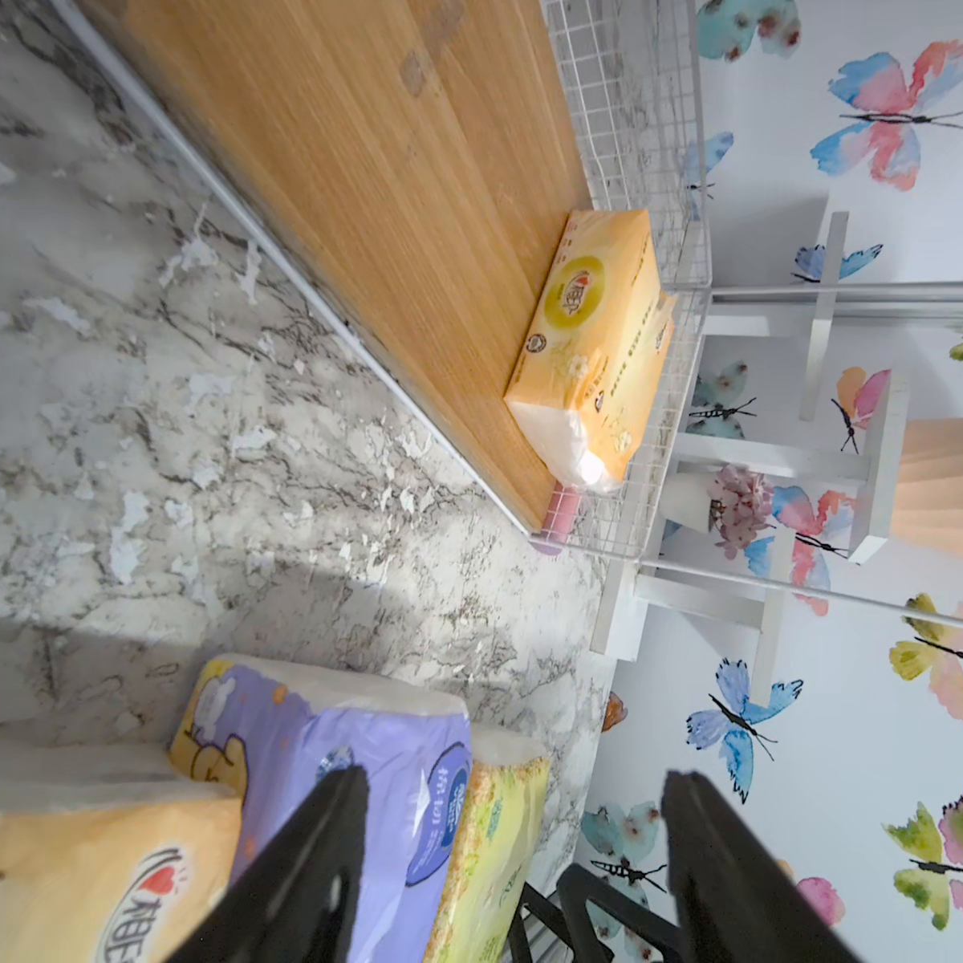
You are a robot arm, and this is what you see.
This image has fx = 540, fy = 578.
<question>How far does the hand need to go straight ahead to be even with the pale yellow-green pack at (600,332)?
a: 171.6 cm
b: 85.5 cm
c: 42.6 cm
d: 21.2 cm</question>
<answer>d</answer>
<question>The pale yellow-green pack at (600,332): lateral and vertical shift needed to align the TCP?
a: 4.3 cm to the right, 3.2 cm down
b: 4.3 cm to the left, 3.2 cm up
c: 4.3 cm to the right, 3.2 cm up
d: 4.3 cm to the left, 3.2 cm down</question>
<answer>c</answer>
